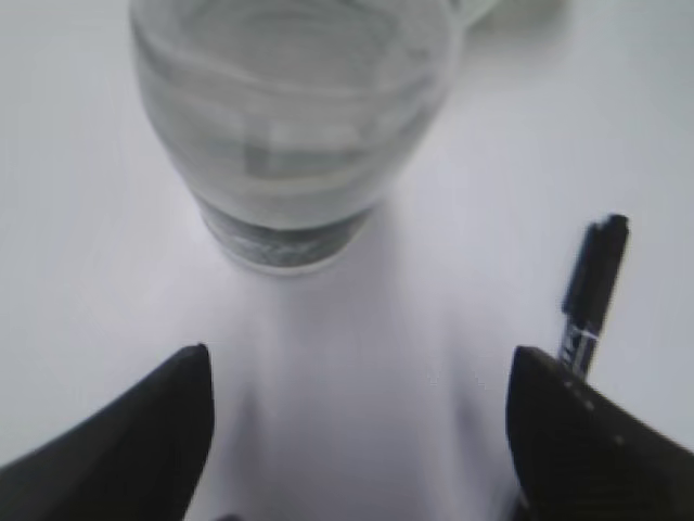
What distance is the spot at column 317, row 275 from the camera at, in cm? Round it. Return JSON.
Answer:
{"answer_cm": 19}
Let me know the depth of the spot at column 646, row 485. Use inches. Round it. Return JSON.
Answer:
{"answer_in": 3}
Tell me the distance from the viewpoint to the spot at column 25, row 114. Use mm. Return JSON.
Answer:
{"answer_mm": 190}
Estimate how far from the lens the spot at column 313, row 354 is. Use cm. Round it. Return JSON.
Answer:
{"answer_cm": 18}
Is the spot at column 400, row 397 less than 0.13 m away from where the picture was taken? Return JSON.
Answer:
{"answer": false}
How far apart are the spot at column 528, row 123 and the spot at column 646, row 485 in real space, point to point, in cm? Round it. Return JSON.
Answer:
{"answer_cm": 17}
